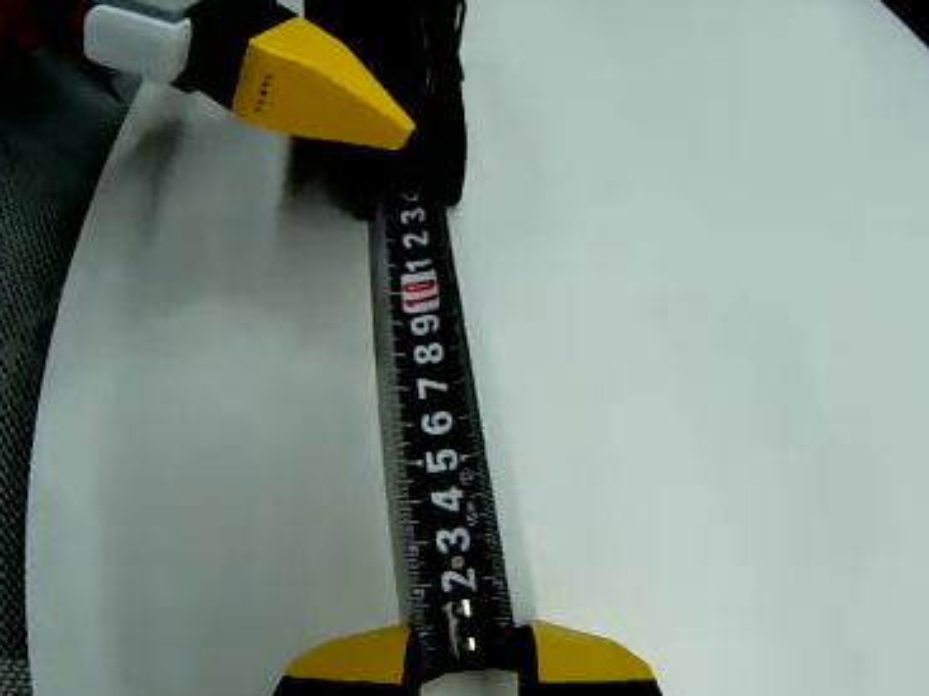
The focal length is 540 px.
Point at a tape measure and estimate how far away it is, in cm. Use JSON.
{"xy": [450, 544], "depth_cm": 11.4}
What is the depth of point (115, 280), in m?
0.174
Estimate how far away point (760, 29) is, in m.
0.223
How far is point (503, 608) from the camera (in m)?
0.108
